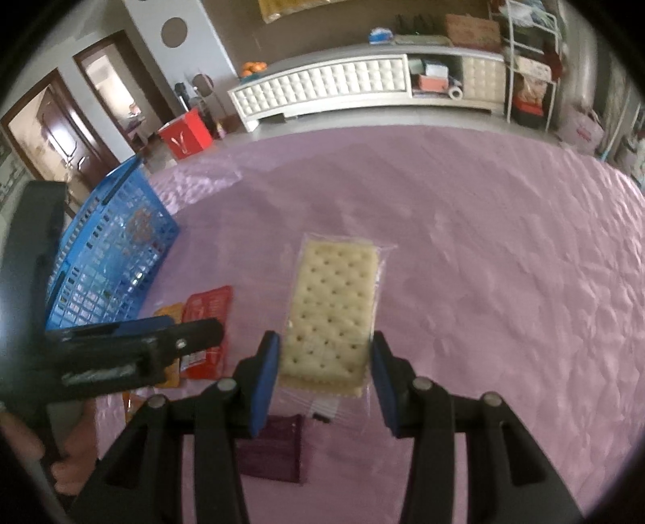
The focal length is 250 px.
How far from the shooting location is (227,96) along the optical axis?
59.40 inches

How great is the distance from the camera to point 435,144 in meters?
0.26

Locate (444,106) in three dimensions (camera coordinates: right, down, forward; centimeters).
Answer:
(71.5, -99.5, 109.4)

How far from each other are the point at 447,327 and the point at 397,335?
37mm

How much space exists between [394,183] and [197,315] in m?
0.24

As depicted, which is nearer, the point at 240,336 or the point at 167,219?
the point at 240,336

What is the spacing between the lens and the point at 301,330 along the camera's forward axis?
11.1 cm

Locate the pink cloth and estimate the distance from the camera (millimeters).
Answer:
(484, 242), 180 millimeters

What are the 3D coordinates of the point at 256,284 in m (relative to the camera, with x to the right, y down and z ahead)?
(-0.062, 0.011, 0.220)

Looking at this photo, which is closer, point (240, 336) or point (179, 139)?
point (240, 336)

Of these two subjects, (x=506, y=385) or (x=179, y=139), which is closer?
(x=506, y=385)

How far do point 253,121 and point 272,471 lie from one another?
185.9cm

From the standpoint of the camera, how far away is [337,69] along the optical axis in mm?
1024

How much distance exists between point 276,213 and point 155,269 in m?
0.18

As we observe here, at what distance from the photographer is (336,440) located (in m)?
0.14

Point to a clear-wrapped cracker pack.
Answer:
(333, 310)

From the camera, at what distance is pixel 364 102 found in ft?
3.86

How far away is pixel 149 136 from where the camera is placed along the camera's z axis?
115.49 inches

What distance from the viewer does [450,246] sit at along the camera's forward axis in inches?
7.39
